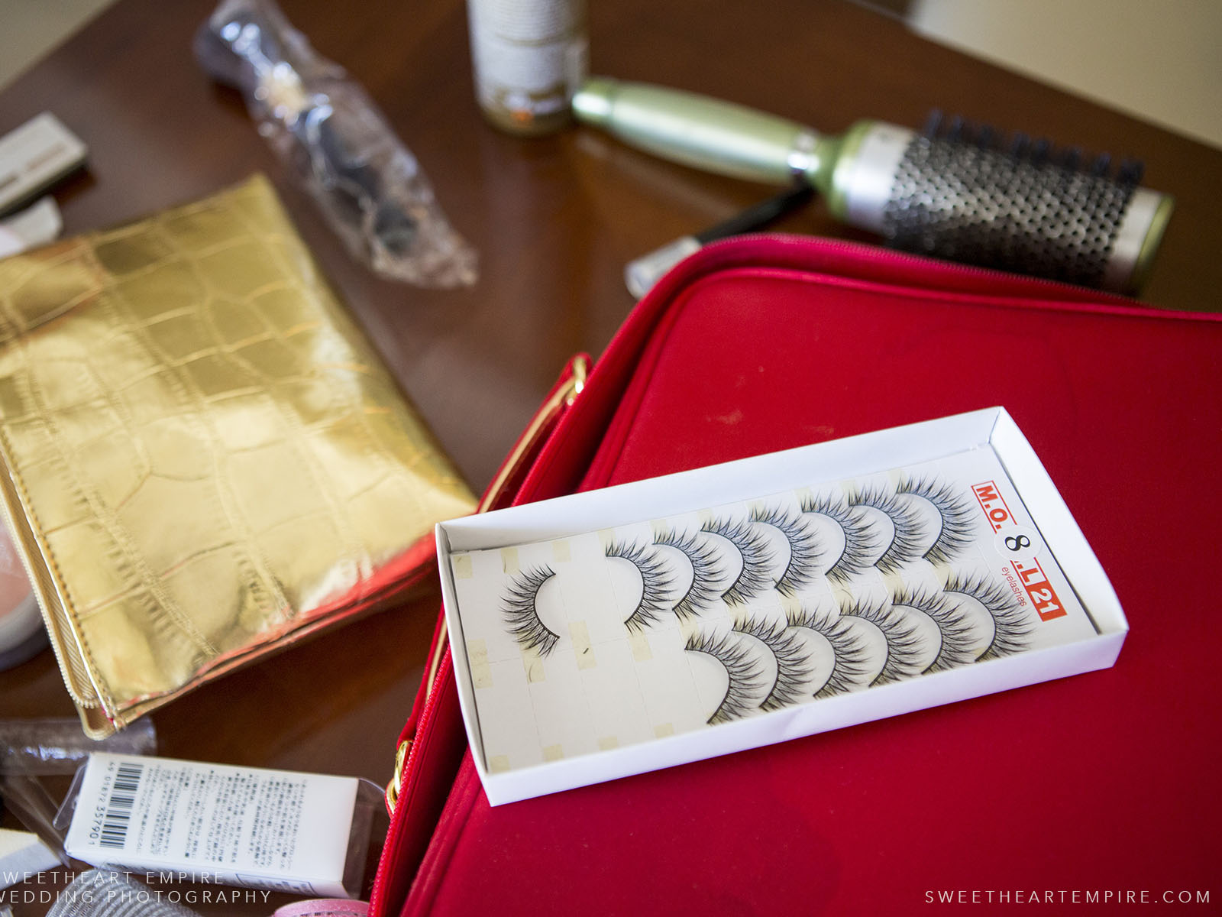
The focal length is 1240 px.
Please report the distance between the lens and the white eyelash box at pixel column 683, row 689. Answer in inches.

roughly 12.5 in

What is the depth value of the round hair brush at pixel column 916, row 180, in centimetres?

roughly 43.8 cm

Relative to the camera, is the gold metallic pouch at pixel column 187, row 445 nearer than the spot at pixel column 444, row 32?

yes

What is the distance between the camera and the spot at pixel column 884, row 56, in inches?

roughly 20.7 in

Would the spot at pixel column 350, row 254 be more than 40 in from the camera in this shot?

no

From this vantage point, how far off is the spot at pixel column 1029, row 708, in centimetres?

roughly 31.7 cm

